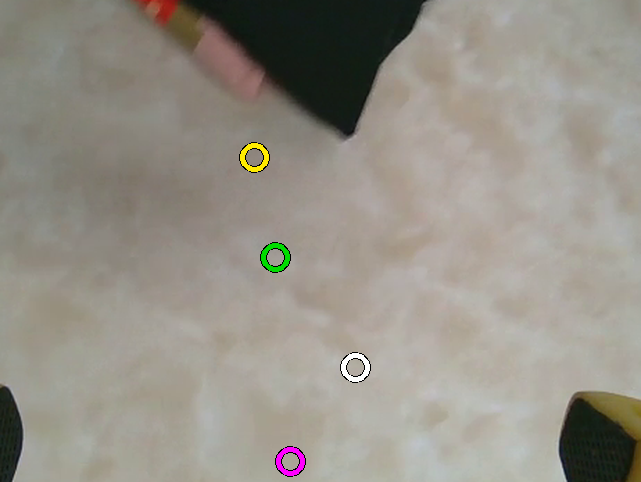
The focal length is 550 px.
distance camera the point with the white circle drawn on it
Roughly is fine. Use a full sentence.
The distance between the lens and the point with the white circle drawn on it is 30 cm.

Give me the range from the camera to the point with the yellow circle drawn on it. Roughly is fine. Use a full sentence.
The camera sees the point with the yellow circle drawn on it at a depth of 32 cm.

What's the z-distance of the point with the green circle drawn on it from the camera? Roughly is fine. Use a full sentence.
Relative to the camera, the point with the green circle drawn on it sits at a depth of 30 cm.

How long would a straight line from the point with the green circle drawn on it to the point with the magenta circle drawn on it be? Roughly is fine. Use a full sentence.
As the crow flies, the point with the green circle drawn on it to the point with the magenta circle drawn on it is 10 cm.

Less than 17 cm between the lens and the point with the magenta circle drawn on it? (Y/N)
N

